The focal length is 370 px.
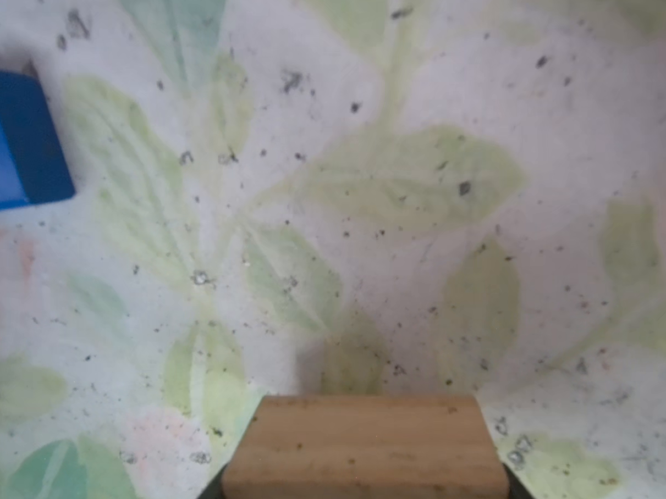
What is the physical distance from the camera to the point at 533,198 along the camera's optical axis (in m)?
0.10

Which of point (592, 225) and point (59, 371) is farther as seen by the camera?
point (59, 371)

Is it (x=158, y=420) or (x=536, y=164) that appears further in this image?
(x=158, y=420)

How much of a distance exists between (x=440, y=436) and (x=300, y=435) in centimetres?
3.4

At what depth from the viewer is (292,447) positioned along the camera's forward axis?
0.279 feet

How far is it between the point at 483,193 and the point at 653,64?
0.161 ft

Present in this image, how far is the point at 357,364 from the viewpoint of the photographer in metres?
0.11

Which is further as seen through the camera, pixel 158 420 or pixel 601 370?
pixel 158 420

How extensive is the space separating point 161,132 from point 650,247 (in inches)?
5.41

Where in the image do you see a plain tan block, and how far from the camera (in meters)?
(365,455), 0.081 meters

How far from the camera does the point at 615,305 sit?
3.94 inches

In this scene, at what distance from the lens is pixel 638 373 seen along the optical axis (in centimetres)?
10.4

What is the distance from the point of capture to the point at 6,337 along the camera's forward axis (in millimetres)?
127

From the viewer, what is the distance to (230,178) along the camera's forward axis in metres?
0.11

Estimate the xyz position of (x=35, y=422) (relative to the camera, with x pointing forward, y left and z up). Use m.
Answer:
(0.133, 0.101, -0.056)

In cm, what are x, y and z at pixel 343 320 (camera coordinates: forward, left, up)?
(11.2, -0.4, -2.1)

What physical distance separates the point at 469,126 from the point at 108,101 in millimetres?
95

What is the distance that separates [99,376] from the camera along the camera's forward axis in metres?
0.13
